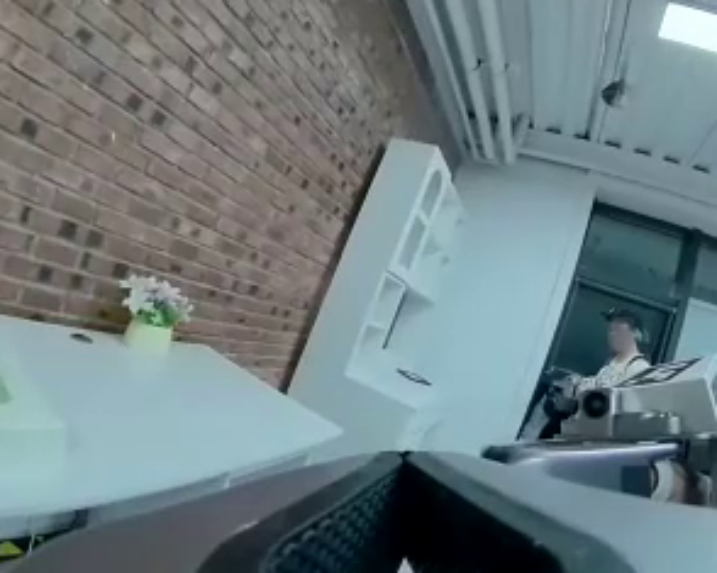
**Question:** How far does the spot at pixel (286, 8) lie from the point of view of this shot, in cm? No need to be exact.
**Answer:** 106 cm.

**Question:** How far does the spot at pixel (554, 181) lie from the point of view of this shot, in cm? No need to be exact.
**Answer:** 255 cm.

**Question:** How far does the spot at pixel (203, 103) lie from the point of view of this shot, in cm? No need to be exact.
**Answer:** 98 cm.

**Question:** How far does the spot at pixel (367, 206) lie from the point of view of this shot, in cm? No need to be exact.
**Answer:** 176 cm.

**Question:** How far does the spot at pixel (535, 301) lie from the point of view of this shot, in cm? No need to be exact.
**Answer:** 242 cm.

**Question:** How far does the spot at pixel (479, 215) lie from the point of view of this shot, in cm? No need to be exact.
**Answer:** 269 cm.

